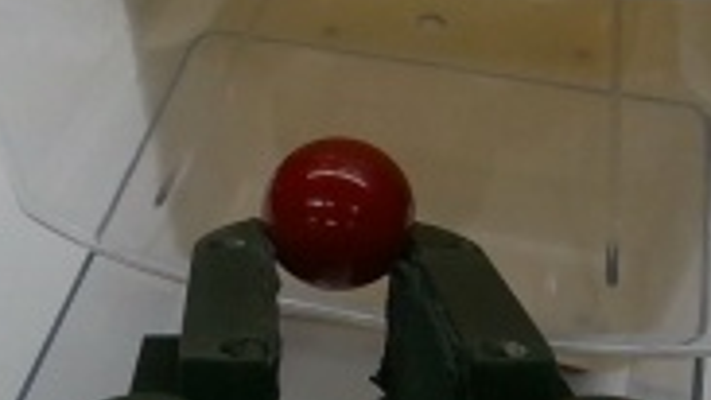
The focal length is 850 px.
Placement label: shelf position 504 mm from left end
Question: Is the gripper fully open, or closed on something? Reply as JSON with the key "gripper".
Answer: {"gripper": "closed on something"}

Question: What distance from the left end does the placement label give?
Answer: 504 mm

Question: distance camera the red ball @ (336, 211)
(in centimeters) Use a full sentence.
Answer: The distance between the lens and the red ball @ (336, 211) is 10.2 cm.

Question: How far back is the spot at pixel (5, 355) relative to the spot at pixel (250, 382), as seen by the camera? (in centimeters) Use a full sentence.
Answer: The spot at pixel (5, 355) is more remote from the camera than the spot at pixel (250, 382) by 17.2 cm.

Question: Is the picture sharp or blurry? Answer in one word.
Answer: Blurry

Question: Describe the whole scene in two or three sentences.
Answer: Two dark gripper fingers reach up from the bottom of the photo, with a shiny red ball between their tips. Behind them is a clear plastic container or sheet with rounded corners, over a tan and whitish background.

